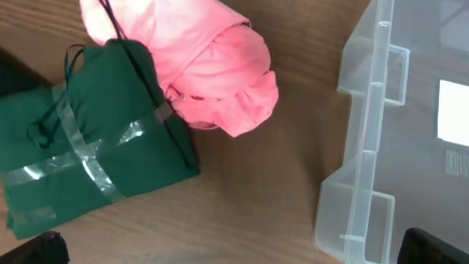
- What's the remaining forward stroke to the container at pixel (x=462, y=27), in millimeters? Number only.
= 290
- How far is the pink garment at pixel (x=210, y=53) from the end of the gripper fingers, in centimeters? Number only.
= 25.4
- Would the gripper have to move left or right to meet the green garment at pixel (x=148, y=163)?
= left
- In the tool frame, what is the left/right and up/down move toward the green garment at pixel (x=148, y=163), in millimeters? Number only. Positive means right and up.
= [-68, -94]
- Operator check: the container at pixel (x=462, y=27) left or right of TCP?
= right
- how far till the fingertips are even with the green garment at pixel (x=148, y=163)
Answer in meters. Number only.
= 0.191
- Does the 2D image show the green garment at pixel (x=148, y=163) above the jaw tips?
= yes
